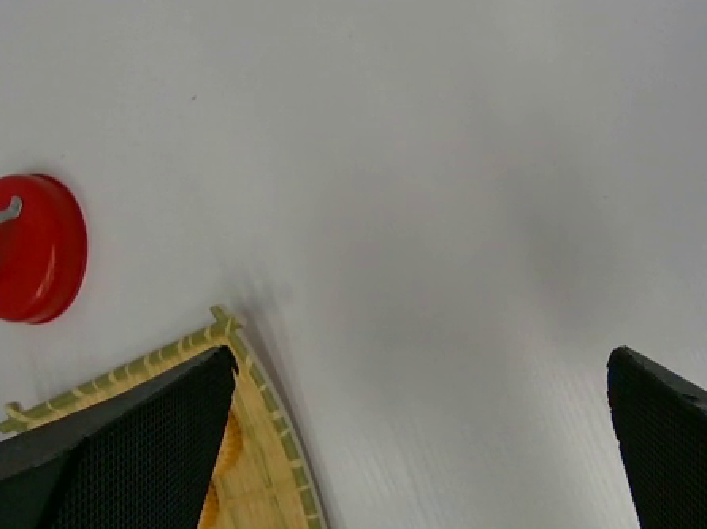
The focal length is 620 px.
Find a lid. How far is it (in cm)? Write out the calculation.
Pixel: (24, 235)
Edge pixels: (24, 175), (24, 320)
Span in the image = 320 - 175 = 145 px
Actual span ~ 10.2 cm
Distance = focal length * actual span / span in the image = 620 * 10.2 / 145 = 43.6 cm
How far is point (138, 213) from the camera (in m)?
0.41
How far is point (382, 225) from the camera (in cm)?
34.2
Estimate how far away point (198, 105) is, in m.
0.39
